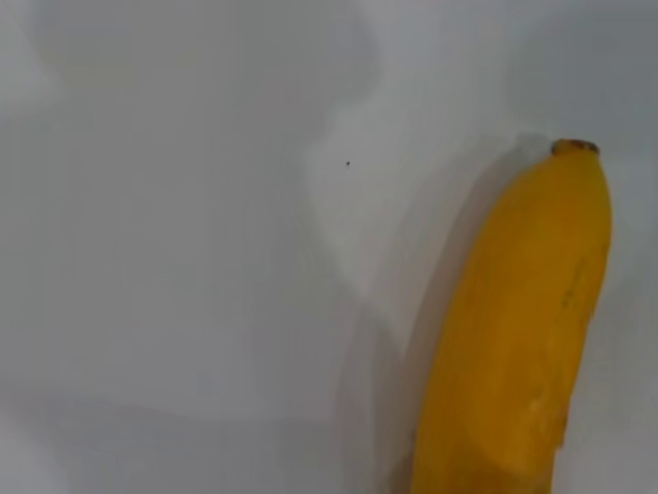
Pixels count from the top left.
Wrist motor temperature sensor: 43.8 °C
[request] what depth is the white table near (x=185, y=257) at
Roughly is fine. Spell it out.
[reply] nine inches
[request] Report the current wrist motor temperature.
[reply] The wrist motor temperature is 43.8 °C.
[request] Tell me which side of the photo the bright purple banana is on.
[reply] The banana is yellow rather than purple, and it is on the right side.
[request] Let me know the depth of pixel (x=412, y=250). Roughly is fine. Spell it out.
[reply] nine inches
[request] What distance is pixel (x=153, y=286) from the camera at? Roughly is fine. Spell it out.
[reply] nine inches
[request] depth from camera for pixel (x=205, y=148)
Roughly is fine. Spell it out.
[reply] nine inches
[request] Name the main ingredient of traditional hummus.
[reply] Chickpeas
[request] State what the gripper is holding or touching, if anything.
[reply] No gripper is visible in the photo, and nothing is seen being held or touched.
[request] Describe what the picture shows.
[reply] A yellow banana lies on a plain whitish-grey surface with soft shadows, partly cut off by the bottom edge of the picture.
